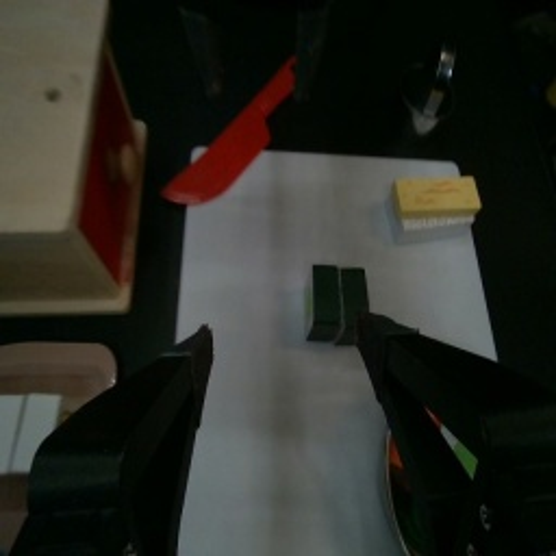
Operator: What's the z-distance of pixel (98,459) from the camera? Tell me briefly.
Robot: Around 0.070 meters.
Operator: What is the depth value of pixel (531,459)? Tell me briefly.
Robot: About 0.072 meters from the camera.
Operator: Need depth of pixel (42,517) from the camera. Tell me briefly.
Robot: About 0.068 meters from the camera.
